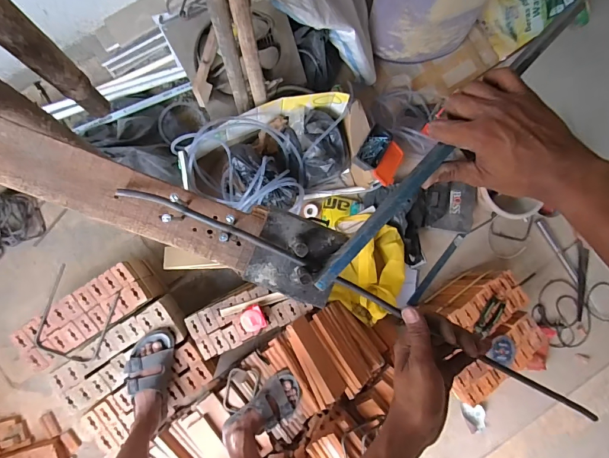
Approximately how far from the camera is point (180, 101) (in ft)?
4.199

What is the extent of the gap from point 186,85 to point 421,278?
1.087m

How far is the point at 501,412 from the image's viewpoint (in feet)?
4.585

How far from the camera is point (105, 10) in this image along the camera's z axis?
1120mm

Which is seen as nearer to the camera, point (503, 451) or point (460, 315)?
point (460, 315)

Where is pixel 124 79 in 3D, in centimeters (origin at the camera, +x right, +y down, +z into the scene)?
(-58.6, -48.4, 121.3)

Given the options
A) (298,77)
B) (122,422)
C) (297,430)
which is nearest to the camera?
(122,422)

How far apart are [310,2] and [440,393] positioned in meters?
1.049

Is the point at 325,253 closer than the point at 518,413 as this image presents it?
Yes

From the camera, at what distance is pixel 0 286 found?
118.6cm

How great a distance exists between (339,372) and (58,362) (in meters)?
0.763

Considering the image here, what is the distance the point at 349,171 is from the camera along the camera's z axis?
1.345m

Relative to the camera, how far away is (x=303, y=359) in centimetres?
103.5

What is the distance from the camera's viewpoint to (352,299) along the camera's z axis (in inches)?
46.90

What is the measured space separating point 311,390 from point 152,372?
1.412ft

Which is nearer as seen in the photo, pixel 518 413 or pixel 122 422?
pixel 122 422

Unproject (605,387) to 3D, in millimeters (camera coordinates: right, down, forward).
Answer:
(1183, 622, 1466)

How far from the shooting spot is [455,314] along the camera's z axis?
3.835ft

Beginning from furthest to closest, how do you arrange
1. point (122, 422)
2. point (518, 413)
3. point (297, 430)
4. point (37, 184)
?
point (518, 413), point (297, 430), point (122, 422), point (37, 184)

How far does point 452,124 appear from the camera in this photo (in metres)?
0.350

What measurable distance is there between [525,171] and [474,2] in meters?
1.142

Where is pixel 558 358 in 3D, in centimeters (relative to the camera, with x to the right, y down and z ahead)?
(96.9, 49.1, 142.1)

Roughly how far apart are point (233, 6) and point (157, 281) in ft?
2.740
